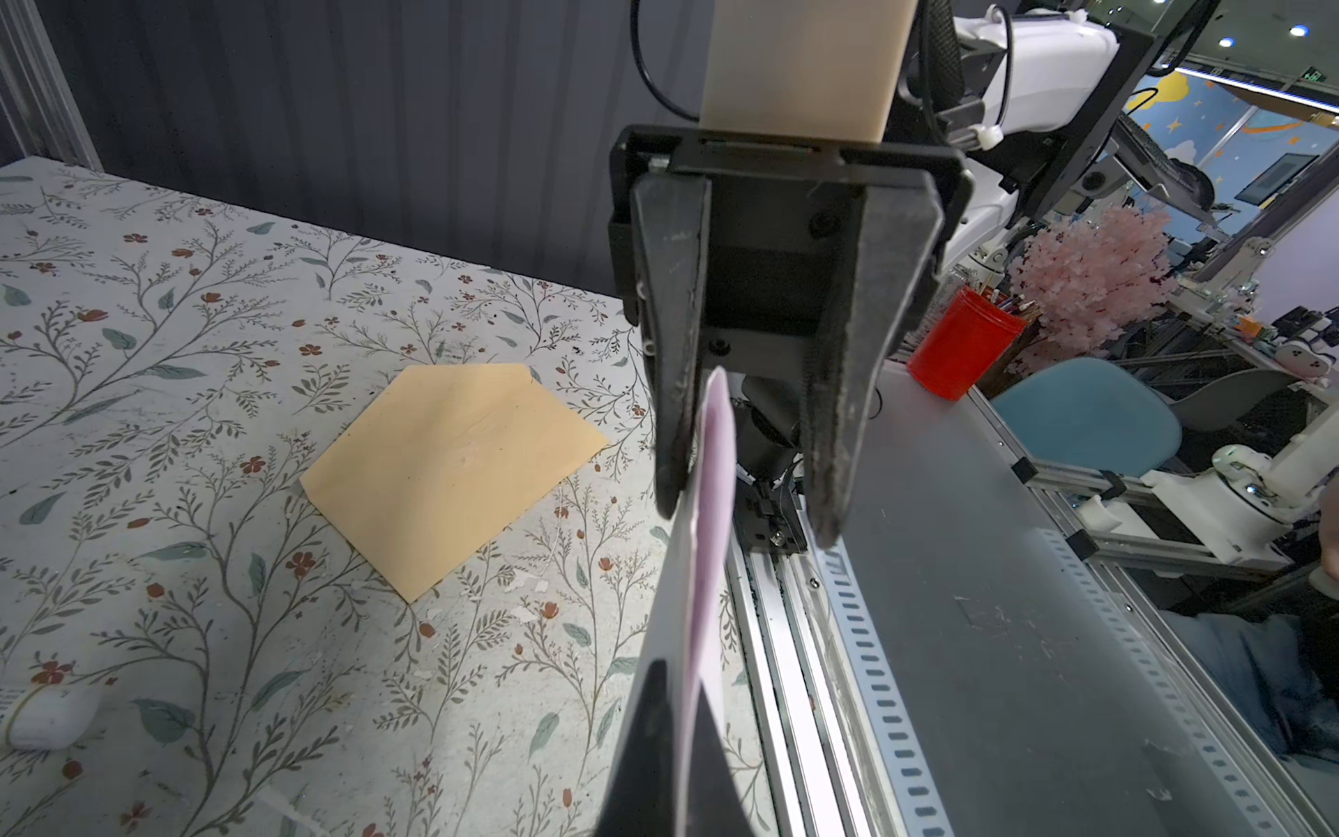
### Measure the width of the envelope @ (448, 464) from the image.
Options: 105 millimetres | 217 millimetres | 151 millimetres
217 millimetres

### Depth estimate for the envelope @ (448, 464), please.
Options: 397 millimetres | 140 millimetres | 236 millimetres | 668 millimetres
397 millimetres

### How far away does the floral table @ (182, 363) sit from the point where this was shot?
Options: 685 millimetres | 383 millimetres
383 millimetres

